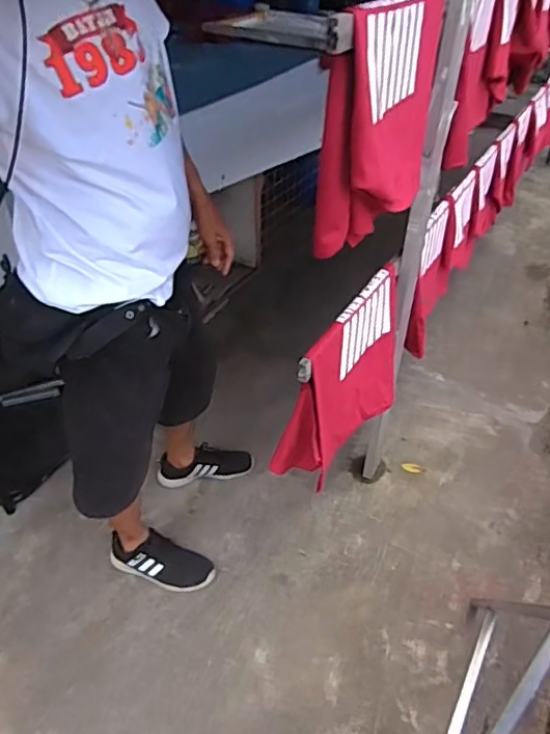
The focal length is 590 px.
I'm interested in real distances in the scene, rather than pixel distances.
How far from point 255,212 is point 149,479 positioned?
1.12 m

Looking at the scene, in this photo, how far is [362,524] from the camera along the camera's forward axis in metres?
1.59

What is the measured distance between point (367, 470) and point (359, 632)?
0.47m

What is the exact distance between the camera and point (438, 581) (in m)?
1.46

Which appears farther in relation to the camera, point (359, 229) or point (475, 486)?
point (475, 486)

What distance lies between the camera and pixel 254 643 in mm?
1349

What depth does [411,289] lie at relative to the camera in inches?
54.44

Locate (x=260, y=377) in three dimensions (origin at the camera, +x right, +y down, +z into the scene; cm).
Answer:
(-4.1, 3.2, 176.3)

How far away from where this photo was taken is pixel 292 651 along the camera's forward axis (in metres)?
1.33

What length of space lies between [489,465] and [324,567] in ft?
2.02

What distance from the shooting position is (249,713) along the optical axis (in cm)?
122.7

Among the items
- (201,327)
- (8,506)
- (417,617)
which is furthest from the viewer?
(8,506)

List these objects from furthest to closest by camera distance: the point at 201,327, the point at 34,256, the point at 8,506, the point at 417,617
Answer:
1. the point at 8,506
2. the point at 417,617
3. the point at 201,327
4. the point at 34,256

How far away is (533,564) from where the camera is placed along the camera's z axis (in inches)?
58.18

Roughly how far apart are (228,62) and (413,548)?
1.69m

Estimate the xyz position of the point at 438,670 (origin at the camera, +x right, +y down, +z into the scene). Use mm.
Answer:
(364, 675, 1296)

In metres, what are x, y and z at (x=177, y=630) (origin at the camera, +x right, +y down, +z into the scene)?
(-0.227, 0.617, 1.374)

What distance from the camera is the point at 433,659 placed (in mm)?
1317

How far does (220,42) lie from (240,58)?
0.616ft

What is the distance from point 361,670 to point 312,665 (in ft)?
0.36

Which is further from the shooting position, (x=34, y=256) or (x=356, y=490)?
(x=356, y=490)

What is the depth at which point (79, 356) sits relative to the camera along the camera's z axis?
954 mm
